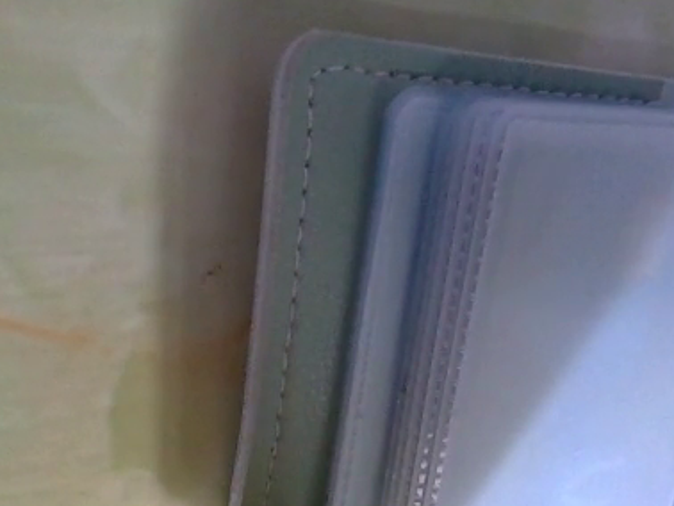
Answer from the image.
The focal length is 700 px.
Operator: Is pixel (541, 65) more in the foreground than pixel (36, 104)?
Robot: no
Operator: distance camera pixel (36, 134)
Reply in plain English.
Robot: The depth of pixel (36, 134) is 6.7 centimeters.
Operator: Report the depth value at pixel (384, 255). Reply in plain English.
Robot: Seen from the camera, pixel (384, 255) lies at a depth of 8.2 centimeters.
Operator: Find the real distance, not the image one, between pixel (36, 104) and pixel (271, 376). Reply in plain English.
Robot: Pixel (36, 104) and pixel (271, 376) sit about 3.9 centimeters from each other.
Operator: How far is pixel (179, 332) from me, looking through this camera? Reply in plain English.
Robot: Pixel (179, 332) sits 7.9 centimeters from the camera.
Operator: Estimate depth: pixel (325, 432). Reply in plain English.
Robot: Pixel (325, 432) is at a depth of 8.6 centimeters.
